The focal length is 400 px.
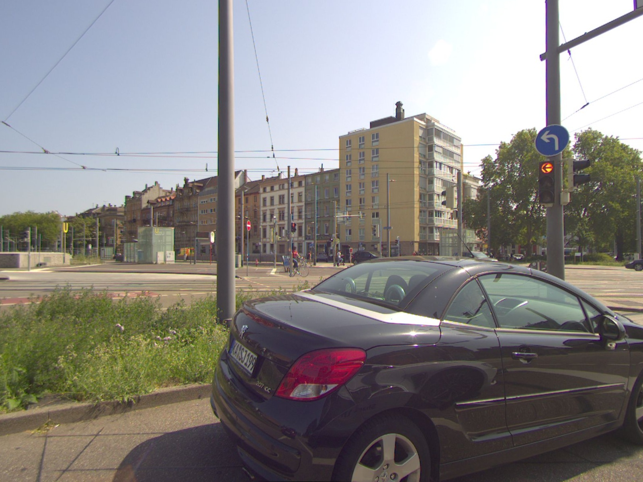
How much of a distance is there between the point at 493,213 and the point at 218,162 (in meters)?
61.3

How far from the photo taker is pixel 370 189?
7160cm

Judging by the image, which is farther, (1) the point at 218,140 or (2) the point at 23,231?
(2) the point at 23,231

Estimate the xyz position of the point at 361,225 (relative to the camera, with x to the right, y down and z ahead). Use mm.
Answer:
(7308, -2663, 72459)

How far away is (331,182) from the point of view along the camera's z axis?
76.8 metres

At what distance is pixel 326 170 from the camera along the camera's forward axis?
255ft

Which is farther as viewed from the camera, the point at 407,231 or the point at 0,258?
the point at 407,231

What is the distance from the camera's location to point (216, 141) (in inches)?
232

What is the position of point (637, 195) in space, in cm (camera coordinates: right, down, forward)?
(4476, -615, 5793)

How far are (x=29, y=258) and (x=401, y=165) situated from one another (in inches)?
2085

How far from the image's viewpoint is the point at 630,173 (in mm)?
58302

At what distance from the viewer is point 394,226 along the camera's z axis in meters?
67.6

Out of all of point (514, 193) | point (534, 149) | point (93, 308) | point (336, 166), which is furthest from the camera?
point (336, 166)

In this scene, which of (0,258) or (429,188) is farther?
(429,188)

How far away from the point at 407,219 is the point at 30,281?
56046 millimetres

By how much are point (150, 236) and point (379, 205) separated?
39.0m

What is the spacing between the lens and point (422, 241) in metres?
68.6

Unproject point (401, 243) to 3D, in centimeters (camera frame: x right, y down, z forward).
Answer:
(1339, 41, 6674)

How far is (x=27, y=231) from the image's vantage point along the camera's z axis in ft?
105

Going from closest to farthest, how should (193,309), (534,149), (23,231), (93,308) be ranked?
(93,308) < (193,309) < (534,149) < (23,231)

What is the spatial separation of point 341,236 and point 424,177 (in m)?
18.0

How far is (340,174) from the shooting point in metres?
75.3

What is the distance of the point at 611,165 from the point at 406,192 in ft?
93.6
